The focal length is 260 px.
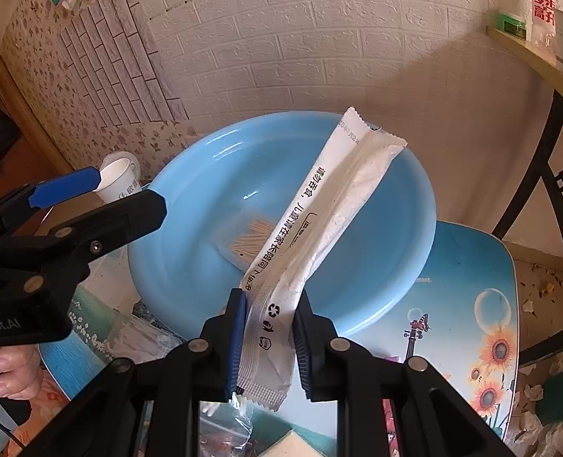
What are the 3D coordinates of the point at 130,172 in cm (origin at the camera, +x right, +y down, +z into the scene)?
(-21.7, -8.2, 32.0)

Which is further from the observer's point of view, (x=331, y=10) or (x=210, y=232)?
(x=331, y=10)

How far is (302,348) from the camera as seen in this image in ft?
0.257

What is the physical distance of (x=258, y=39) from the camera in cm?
51.5

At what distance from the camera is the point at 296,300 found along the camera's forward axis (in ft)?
0.344

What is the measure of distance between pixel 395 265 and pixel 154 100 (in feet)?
3.198

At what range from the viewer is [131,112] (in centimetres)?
87.8

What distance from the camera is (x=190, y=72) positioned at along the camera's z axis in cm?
65.3

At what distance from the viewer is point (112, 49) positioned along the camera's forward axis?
61.6 centimetres

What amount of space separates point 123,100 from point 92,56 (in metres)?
0.260

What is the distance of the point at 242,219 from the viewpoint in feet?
0.989

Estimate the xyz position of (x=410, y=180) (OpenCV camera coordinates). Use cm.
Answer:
(10.3, -3.8, 18.6)

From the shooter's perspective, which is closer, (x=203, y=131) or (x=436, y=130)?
(x=436, y=130)

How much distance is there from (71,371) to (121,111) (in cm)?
106.9

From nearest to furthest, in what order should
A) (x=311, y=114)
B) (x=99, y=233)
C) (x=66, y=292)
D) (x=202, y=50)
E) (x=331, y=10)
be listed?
(x=66, y=292) → (x=99, y=233) → (x=311, y=114) → (x=331, y=10) → (x=202, y=50)

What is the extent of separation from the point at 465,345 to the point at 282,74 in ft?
2.188

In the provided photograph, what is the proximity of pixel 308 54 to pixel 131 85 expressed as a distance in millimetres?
687

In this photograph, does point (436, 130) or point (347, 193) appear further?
point (436, 130)

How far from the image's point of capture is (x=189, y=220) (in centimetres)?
26.3

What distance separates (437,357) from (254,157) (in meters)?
0.286

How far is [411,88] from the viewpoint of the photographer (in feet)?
1.580

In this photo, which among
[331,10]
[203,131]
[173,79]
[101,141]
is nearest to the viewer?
[331,10]

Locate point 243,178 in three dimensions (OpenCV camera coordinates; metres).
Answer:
(-0.045, -0.060, 0.306)
